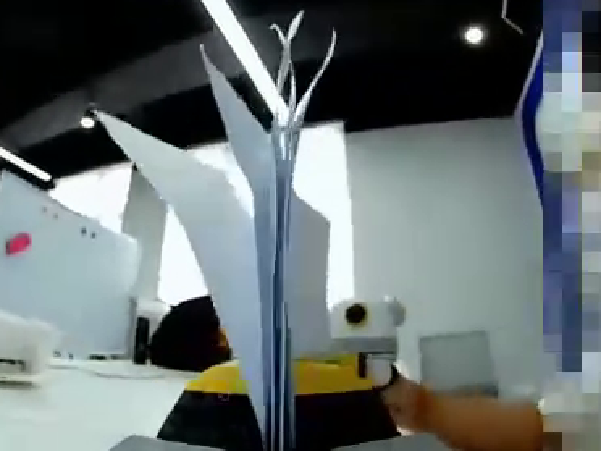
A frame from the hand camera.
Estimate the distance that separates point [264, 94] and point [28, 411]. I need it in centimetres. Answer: 249.1 centimetres
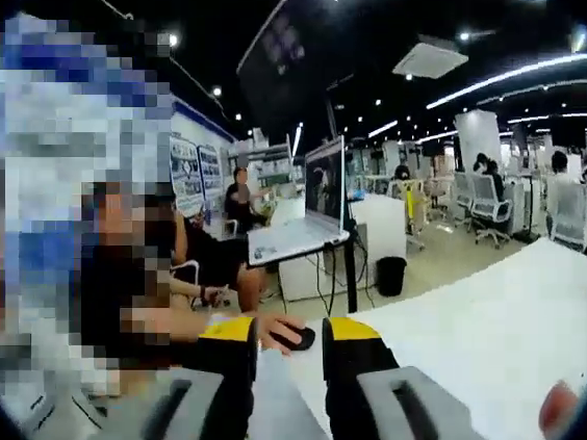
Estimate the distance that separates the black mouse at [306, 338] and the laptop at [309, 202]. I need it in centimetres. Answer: 52.2 centimetres
